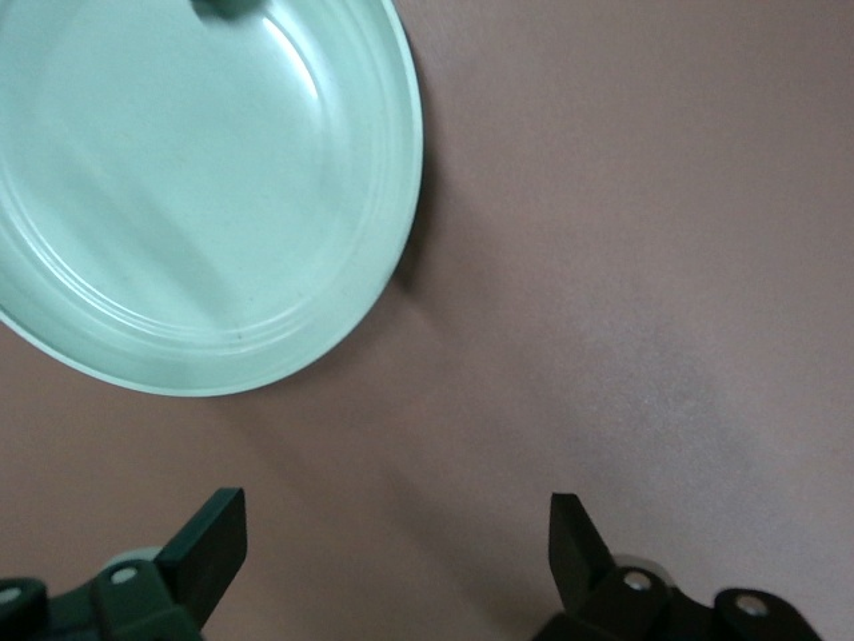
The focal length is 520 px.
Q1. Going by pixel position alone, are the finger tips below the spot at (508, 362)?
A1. Yes.

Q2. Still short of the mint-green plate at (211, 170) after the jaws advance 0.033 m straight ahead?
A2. Yes.

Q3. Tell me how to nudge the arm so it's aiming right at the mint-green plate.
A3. Left 0.078 m, up 0.120 m.

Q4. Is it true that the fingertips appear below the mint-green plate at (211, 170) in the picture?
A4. Yes.

